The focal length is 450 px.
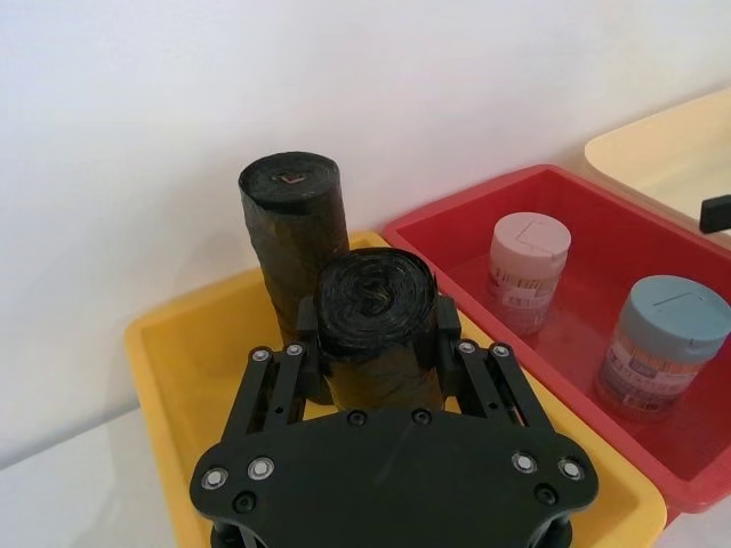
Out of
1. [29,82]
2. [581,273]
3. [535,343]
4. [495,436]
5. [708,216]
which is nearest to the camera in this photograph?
[495,436]

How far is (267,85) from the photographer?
241 millimetres

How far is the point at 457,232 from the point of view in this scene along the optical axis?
0.38m

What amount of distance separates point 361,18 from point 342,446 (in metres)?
0.24

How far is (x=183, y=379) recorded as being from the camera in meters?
0.30

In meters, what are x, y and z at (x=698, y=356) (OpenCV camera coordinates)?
(0.177, 0.043, 0.236)

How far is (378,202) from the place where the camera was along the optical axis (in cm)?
32.8

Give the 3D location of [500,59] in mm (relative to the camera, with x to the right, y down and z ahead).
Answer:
(100, -159, 329)

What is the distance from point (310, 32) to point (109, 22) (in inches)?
3.84

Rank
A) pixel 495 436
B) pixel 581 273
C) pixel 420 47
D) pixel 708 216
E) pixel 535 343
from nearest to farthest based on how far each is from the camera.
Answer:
pixel 495 436 → pixel 708 216 → pixel 420 47 → pixel 535 343 → pixel 581 273

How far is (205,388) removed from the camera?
30.9cm

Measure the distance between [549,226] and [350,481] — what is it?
264 mm

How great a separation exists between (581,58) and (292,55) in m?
0.27

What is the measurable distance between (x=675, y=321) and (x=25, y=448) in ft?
1.31

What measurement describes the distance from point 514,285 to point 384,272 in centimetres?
17.4

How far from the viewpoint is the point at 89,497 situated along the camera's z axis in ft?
0.87

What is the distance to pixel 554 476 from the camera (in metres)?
0.10

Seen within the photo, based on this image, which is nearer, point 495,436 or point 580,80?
point 495,436

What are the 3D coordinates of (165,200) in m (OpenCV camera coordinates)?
(-0.109, -0.041, 0.245)

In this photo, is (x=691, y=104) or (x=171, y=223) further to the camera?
(x=691, y=104)

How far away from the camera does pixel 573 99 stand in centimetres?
39.8

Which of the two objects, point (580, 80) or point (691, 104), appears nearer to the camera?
point (580, 80)

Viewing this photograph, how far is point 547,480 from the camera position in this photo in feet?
0.32
